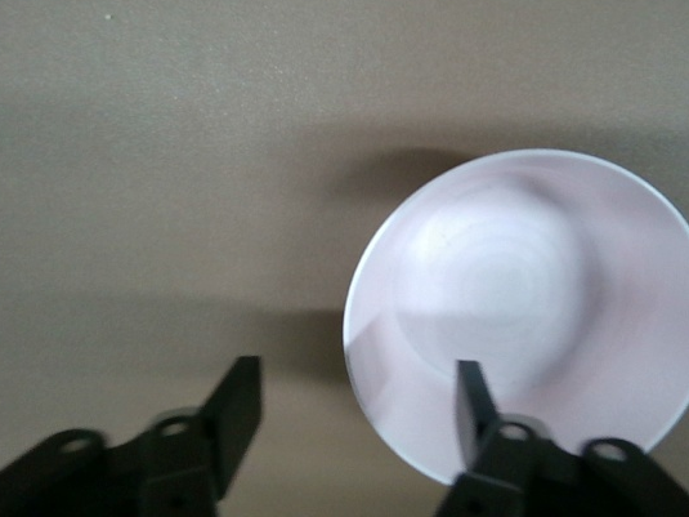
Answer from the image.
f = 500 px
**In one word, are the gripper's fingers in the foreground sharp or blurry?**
Blurry

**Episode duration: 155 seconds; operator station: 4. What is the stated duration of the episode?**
The stated duration of the episode is 155 seconds.

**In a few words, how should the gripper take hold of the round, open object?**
Gently pinch its rim.

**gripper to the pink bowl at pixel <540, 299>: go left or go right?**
right

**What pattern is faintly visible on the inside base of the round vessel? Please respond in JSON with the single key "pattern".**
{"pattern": "concentric rings"}

